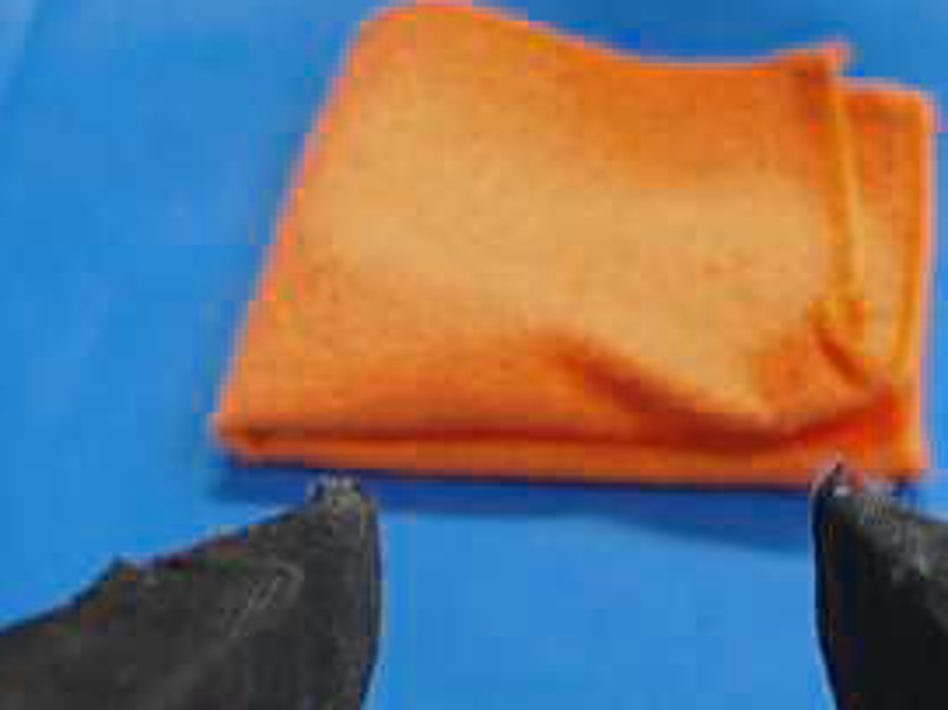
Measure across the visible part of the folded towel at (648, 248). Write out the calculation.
Physical size: about 14.5 cm
Opposite edges: (278, 234), (928, 260)
Apparent size = sqrt((928 - 278)^2 + (260 - 234)^2) = 651 px
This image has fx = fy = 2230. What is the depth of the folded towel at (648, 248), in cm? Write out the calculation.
Depth = focal length * physical size / apparent size = 2230 * 14.5 / 651 = 49.7 cm
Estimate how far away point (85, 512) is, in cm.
46.0
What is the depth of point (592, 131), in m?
0.531
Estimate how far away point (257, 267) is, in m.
0.521
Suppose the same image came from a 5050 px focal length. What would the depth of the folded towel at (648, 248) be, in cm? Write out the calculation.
Depth = focal length * physical size / apparent size = 5050 * 14.5 / 651 = 112.5 cm
